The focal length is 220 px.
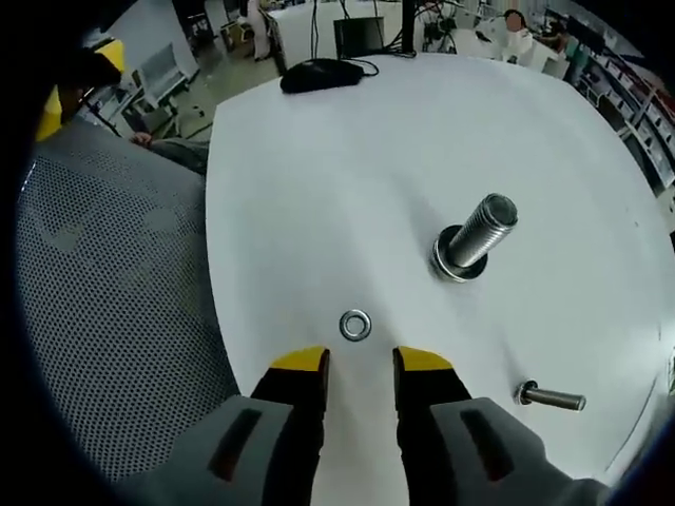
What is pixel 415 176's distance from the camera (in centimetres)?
16.8

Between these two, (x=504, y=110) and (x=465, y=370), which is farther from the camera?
(x=504, y=110)

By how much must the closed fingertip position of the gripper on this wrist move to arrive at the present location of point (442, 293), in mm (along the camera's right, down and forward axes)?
(47, -29, 6)

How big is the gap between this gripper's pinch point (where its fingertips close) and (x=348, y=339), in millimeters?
13

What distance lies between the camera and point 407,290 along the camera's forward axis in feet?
0.448

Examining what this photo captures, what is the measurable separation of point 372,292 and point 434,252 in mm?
45

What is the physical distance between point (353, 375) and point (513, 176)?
219 mm

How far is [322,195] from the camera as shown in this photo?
167 millimetres

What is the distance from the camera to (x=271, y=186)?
176 millimetres

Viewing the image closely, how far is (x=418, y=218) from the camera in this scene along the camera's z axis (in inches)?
6.07

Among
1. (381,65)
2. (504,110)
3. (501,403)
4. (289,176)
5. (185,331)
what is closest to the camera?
(501,403)

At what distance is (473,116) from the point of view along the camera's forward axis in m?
0.200

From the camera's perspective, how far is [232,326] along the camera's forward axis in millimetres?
135

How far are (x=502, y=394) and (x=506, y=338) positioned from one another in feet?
0.135

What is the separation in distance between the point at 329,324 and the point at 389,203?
0.094 meters

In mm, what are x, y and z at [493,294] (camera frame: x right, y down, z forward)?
(97, 29, 130)

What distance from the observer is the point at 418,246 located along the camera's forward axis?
5.77 inches

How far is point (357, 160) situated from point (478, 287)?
138mm

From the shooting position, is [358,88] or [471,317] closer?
[471,317]

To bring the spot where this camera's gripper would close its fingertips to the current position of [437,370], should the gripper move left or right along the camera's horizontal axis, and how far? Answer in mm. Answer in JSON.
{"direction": "right", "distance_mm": 23}

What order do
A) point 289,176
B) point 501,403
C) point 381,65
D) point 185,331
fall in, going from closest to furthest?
1. point 501,403
2. point 185,331
3. point 289,176
4. point 381,65

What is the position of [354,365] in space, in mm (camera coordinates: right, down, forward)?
(2, 68, 122)

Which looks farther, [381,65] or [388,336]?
[381,65]

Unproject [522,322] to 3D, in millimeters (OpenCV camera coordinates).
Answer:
(123, 50, 120)

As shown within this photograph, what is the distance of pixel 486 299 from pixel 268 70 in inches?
122.70

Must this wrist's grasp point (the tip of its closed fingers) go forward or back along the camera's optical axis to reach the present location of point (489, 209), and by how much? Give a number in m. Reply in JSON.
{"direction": "back", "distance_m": 0.048}

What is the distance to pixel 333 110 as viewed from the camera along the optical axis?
211mm
